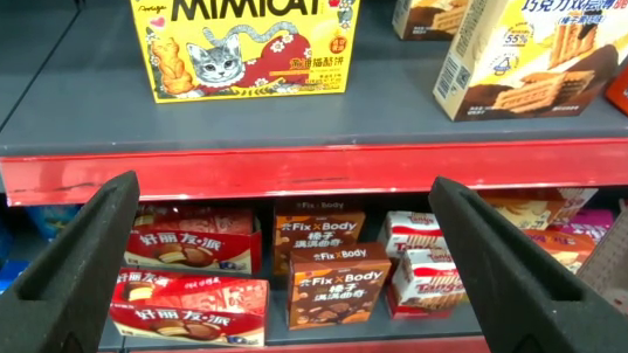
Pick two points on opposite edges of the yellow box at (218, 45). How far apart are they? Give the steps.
True span ~ 18.4 cm
Edges: (140, 45), (352, 45)
Span in the image = 352 - 140 = 212 px
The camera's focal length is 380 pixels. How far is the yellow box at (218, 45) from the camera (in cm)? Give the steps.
Depth = focal length * true span / span in the image = 380 * 18.4 / 212 = 33.0 cm
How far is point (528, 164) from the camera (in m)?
0.35
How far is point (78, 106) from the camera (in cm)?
34.8
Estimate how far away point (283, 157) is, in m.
0.33
